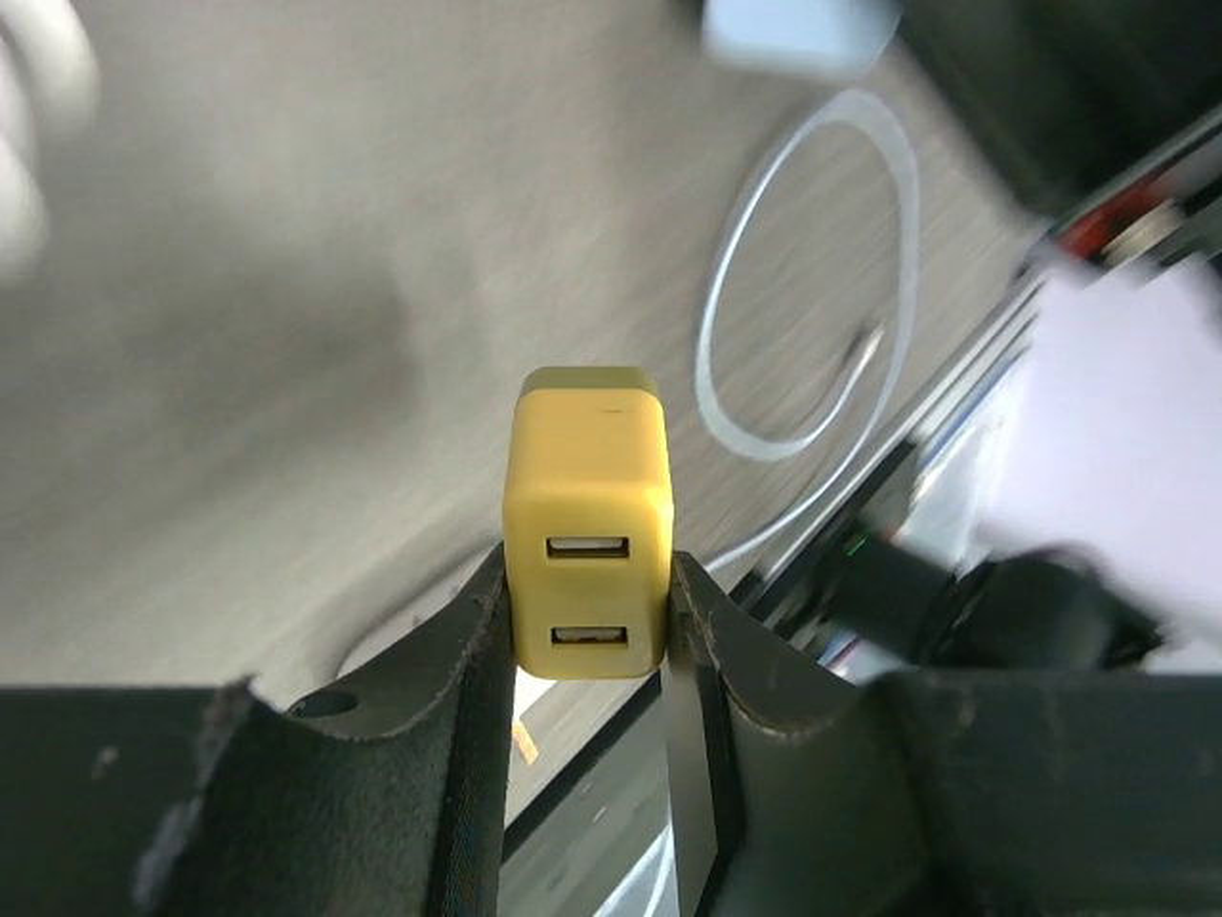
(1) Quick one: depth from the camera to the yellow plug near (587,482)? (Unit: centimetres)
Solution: Roughly 11 cm
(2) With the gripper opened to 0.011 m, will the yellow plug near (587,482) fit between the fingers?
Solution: Nope
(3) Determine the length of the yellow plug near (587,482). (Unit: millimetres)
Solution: Roughly 52 mm
